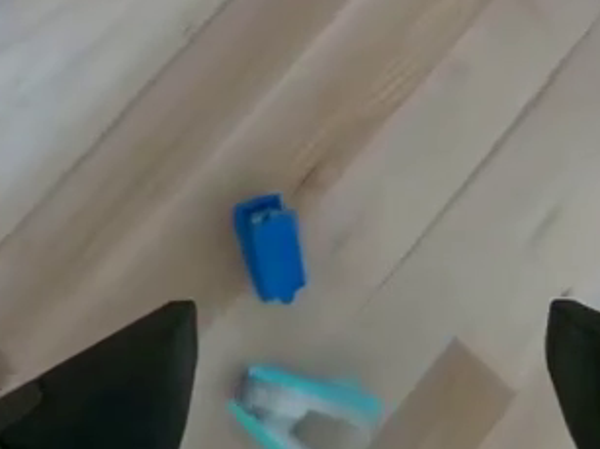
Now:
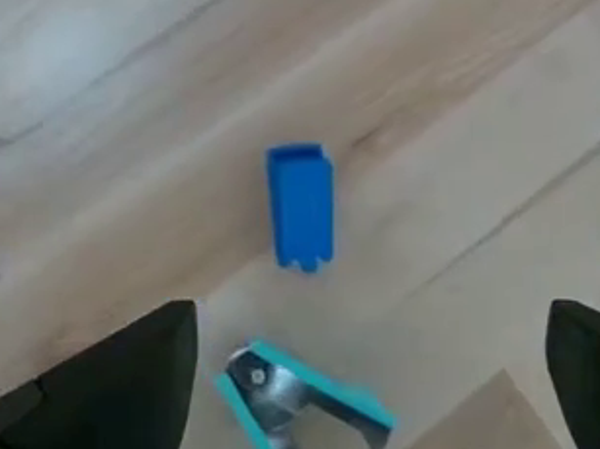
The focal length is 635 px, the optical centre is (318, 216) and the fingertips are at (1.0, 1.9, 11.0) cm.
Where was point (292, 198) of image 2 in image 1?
[264, 246]
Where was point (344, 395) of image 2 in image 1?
[332, 393]
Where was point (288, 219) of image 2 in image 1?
[264, 265]
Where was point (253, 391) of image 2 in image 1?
[259, 407]
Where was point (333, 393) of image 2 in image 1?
[323, 394]
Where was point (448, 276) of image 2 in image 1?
[400, 273]
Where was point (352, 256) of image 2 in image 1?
[319, 278]
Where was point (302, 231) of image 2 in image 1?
[278, 272]
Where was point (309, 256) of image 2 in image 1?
[287, 292]
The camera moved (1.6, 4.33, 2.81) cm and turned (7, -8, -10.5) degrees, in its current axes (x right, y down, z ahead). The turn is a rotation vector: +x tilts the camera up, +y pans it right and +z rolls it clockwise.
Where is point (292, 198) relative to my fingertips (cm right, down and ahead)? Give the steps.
Match in image 1: (264, 246)
Lens distortion: small
Corrected for the turn = (264, 246) rotated by (-7, 8, 10.5) degrees = (341, 322)
Parallax in y = 322 - 198 = 124 px
Pixels from centre = 322 - 216 = 106 px
Depth = (focal length * move down - pixels from centre * move ahead) / parallax = (635 * 4.33 - 106 * 2.81) / 124 = (2749.55 - 297.86) / 124 = 2451.69 / 124 = 19.8 cm
Right of the camera = (x - centre x) * depth / focal length = (292 - 318) * 19.8 / 635 = -0.8 cm
Down from the camera = (y - centre y) * depth / focal length = (198 - 216) * 19.8 / 635 = -0.6 cm
From the fingertips = (right, down, depth) - fingertips = (-0.8, -0.6, 19.8) - (1.0, 1.9, 11.0) = (-1.8, -2.5, 8.8) cm
Would the fingertips close on that exact spot? no
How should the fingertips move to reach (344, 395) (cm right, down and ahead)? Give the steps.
Match in image 1: (332, 393)
Lens distortion: small
Corrected for the turn = (332, 393) rotated by (-7, 8, 10.5) degrees = (382, 490)
Parallax in y = 490 - 395 = 95 px
Pixels from centre = 490 - 216 = 274 px
Depth = (focal length * move down - pixels from centre * move ahead) / parallax = (635 * 4.33 - 274 * 2.81) / 95 = (2749.55 - 769.94) / 95 = 1979.61 / 95 = 20.8 cm
Right of the camera = (x - centre x) * depth / focal length = (344 - 318) * 20.8 / 635 = 0.9 cm
Down from the camera = (y - centre y) * depth / focal length = (395 - 216) * 20.8 / 635 = 5.9 cm
From the fingertips = (right, down, depth) - fingertips = (0.9, 5.9, 20.8) - (1.0, 1.9, 11.0) = (-0.1, 4.0, 9.8) cm
Would the fingertips close on that exact spot? no
